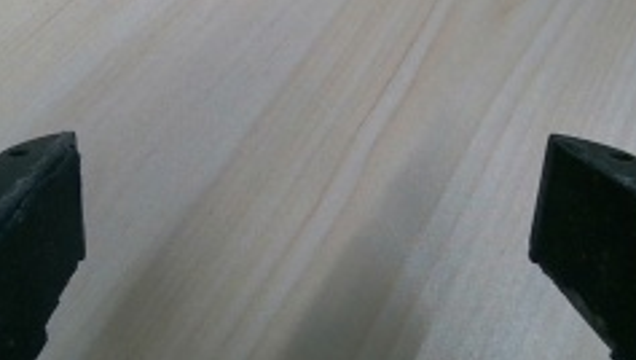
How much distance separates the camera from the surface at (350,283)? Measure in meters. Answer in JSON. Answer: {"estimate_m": 0.131}
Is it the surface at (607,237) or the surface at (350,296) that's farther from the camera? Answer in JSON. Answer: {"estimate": "surface at (350,296)"}
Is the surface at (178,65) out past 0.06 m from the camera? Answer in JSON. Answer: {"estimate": true}
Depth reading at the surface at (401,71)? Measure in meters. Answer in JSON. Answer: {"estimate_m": 0.152}
